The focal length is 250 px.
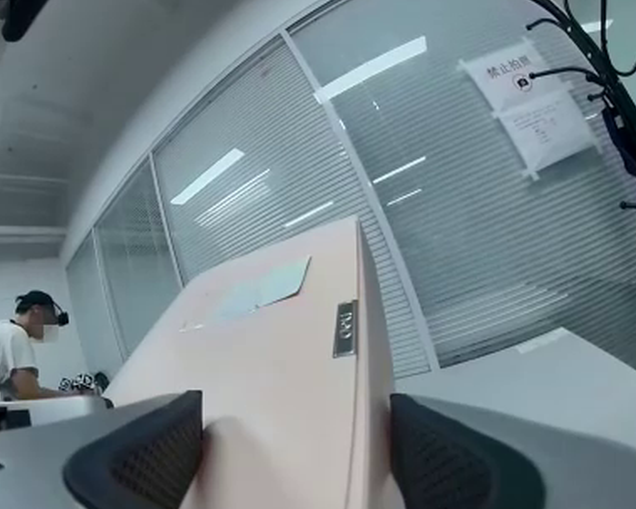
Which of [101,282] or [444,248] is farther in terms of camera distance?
[101,282]

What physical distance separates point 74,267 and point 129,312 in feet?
4.184

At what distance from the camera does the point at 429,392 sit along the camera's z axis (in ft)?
2.119

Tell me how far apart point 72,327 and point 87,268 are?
907mm

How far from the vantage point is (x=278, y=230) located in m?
1.028

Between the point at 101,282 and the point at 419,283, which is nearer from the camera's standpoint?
the point at 419,283

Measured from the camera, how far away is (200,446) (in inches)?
2.98

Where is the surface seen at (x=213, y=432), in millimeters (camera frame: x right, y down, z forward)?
(-42, 74, 83)

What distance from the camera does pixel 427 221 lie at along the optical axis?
81.5cm

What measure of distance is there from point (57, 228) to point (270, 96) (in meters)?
2.726

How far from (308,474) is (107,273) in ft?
7.585

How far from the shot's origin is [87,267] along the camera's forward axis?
177.7 cm

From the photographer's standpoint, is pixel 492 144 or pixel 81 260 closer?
pixel 492 144

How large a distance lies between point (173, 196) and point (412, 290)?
1.311 m

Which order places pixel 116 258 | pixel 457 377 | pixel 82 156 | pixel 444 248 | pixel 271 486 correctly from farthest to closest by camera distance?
pixel 82 156 → pixel 116 258 → pixel 444 248 → pixel 457 377 → pixel 271 486

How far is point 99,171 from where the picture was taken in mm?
1631

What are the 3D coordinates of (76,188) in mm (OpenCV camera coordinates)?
(-2435, -729, 1858)

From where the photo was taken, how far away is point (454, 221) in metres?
0.782

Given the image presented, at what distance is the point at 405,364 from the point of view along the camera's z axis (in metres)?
0.832

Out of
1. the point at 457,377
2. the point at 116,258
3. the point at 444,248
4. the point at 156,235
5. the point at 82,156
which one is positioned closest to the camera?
the point at 457,377

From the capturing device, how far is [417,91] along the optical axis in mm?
808

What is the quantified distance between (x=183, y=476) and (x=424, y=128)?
39.37 inches

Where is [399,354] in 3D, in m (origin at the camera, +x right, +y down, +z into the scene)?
(0.295, 0.351, 0.843)
